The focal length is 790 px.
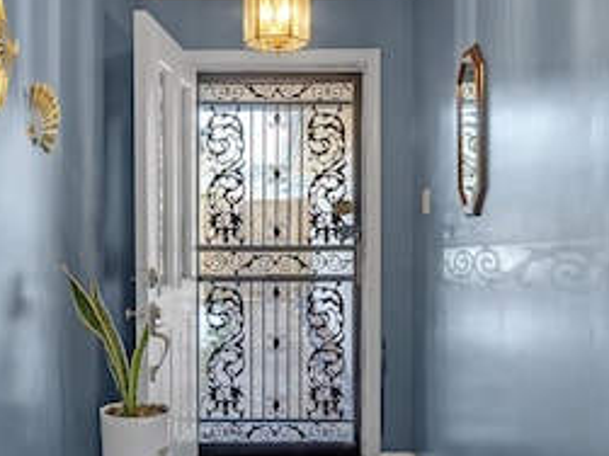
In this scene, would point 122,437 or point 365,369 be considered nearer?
point 122,437

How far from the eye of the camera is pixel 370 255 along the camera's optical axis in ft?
13.4

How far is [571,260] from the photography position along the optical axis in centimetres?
185

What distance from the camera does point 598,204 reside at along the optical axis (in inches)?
67.2

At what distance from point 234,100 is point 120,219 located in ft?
3.38

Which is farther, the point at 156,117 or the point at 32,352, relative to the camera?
the point at 156,117

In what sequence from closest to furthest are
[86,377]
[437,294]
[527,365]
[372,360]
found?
[527,365] → [86,377] → [437,294] → [372,360]

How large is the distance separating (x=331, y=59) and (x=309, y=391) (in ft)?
5.87

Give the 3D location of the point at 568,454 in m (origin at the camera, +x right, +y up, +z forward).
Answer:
(0.61, -0.53, 1.86)

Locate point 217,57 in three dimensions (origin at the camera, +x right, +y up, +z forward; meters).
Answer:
(-0.44, 0.86, 3.98)

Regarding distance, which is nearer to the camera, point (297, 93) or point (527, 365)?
point (527, 365)

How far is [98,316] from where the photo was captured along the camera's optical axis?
2468mm

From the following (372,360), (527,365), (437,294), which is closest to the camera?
(527,365)

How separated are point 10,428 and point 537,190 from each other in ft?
4.95

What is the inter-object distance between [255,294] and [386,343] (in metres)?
0.76

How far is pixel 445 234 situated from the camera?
3.27m

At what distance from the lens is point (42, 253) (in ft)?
7.68

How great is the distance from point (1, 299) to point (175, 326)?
4.65 feet

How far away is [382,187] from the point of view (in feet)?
13.4

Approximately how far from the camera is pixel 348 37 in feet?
13.4

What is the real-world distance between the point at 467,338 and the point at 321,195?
159 centimetres

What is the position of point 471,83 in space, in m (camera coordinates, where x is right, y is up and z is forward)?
(0.58, 0.50, 2.77)

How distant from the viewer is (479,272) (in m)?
2.68
